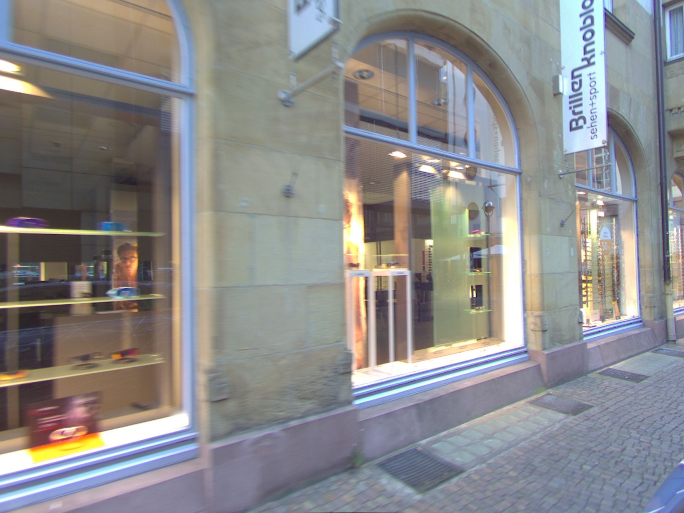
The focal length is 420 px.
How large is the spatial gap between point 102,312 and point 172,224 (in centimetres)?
134

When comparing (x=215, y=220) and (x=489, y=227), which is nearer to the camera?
(x=215, y=220)

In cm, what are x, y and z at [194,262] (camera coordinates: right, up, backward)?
(-93, -4, -272)

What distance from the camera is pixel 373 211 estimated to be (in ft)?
44.0

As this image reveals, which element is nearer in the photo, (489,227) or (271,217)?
(271,217)

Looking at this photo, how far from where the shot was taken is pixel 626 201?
760cm

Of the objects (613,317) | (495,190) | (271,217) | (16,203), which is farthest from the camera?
(16,203)

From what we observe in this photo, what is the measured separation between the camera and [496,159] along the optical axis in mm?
5402

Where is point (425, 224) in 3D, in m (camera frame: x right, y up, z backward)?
(2.46, 0.91, -12.42)

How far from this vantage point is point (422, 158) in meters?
4.35

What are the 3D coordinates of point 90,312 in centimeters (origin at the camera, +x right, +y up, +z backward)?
(-200, -43, -344)

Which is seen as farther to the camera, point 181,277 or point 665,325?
point 665,325

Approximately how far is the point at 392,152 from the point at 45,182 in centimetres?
896

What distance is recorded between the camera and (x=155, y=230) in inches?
107

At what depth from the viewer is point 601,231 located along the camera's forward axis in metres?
7.02

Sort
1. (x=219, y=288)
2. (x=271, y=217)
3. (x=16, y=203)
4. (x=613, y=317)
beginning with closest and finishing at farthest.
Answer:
(x=219, y=288), (x=271, y=217), (x=613, y=317), (x=16, y=203)

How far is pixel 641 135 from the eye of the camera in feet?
23.1

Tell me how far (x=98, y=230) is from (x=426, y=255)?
37.3 ft

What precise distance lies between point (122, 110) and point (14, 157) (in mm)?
6502

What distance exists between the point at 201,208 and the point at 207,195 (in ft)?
0.30

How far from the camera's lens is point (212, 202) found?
2604mm

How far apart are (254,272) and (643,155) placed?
758 centimetres

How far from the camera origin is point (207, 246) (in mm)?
2614
